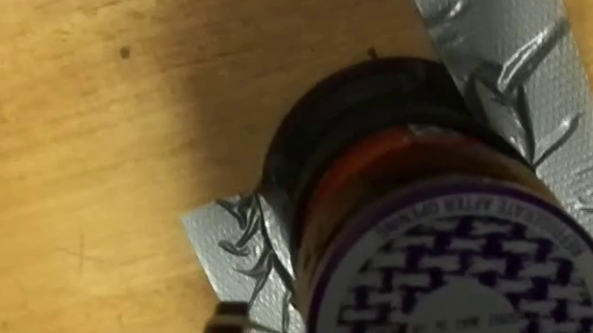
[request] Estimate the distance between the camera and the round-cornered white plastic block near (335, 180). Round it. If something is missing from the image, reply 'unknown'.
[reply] unknown
[request] the point at (135, 49) further than 500 mm from cam
True or false?
[reply] false
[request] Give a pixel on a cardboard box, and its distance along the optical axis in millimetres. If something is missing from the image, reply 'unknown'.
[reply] unknown
